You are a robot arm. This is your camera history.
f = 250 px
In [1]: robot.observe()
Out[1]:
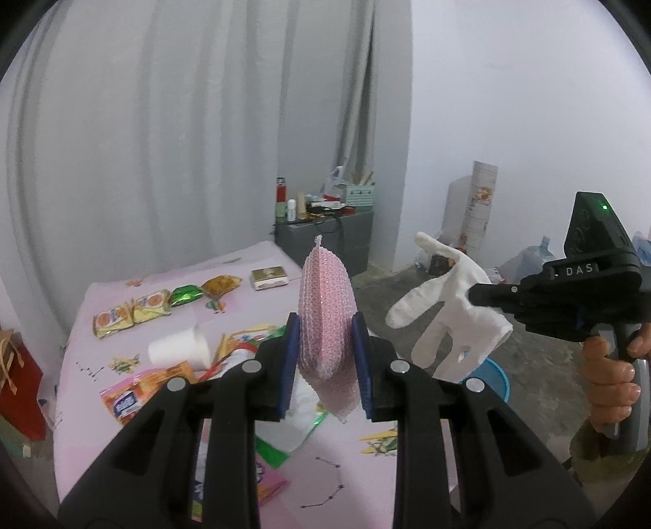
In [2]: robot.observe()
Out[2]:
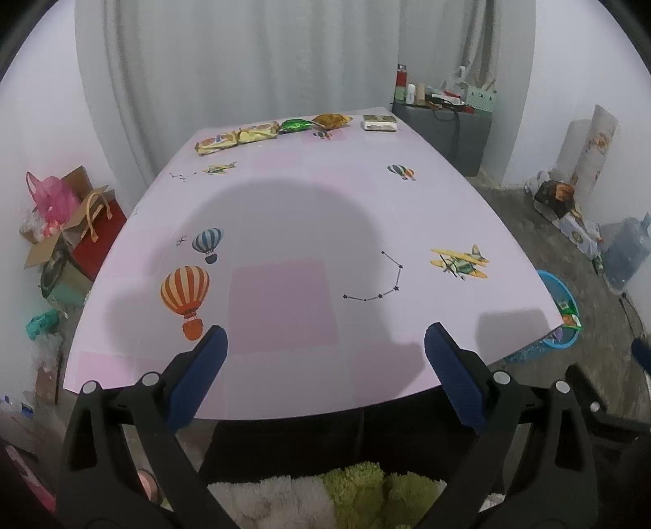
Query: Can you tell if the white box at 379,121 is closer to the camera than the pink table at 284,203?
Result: No
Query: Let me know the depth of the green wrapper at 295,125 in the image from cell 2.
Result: 49.8 cm
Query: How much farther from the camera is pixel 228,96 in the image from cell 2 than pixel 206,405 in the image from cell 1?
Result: 81.6 cm
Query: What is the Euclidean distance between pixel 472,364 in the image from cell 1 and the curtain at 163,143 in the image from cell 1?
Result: 113.7 cm
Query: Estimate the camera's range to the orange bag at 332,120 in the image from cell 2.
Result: 48.9 cm
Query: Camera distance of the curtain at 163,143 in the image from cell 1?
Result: 77.6 cm
